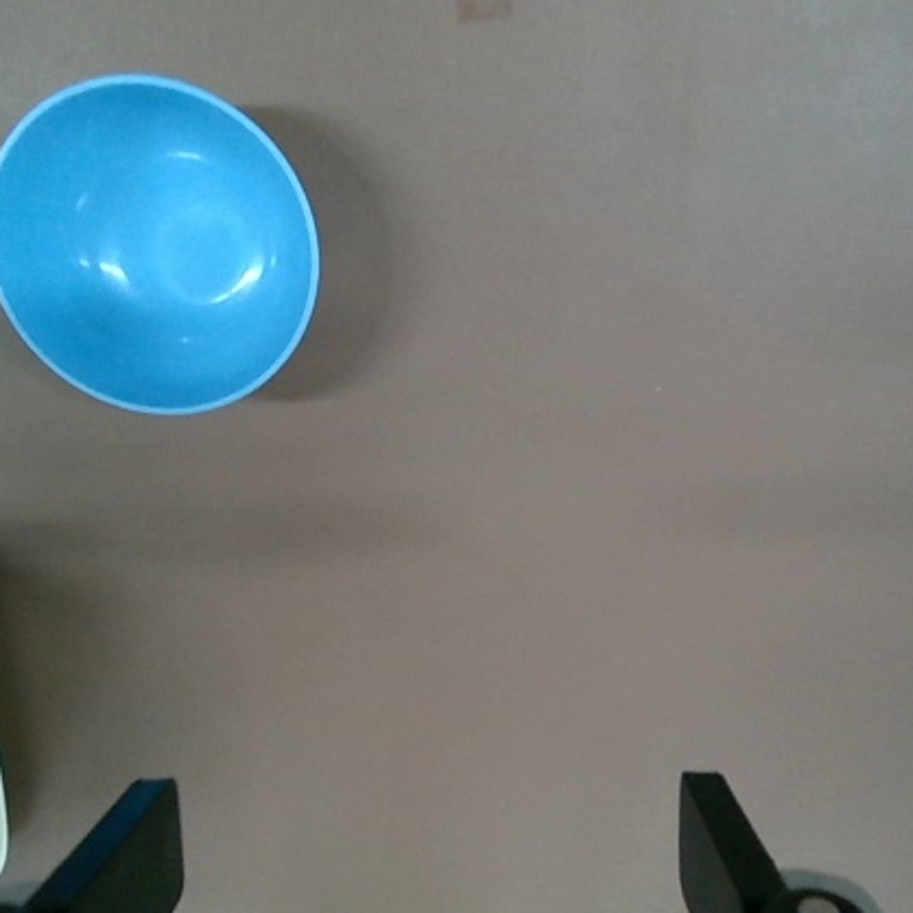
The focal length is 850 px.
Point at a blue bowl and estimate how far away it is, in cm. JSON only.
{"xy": [149, 243], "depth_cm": 38.9}
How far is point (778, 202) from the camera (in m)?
0.399
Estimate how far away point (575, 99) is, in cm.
38.2
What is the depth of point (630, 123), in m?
0.386
